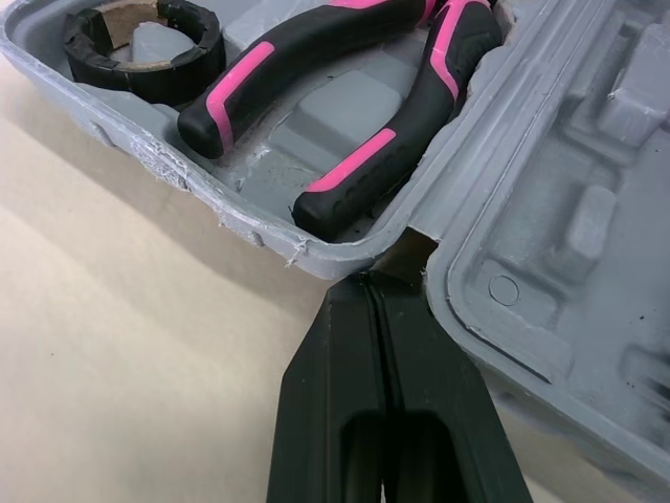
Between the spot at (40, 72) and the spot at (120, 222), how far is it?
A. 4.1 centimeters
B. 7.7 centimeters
A
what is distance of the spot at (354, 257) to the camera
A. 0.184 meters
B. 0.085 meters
B
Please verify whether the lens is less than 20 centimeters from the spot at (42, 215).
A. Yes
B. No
A
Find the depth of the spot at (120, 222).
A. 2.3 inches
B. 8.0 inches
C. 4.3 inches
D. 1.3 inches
C
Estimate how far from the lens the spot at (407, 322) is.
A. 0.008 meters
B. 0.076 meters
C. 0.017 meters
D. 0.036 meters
B
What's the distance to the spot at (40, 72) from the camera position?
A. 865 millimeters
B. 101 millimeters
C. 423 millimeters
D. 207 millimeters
B
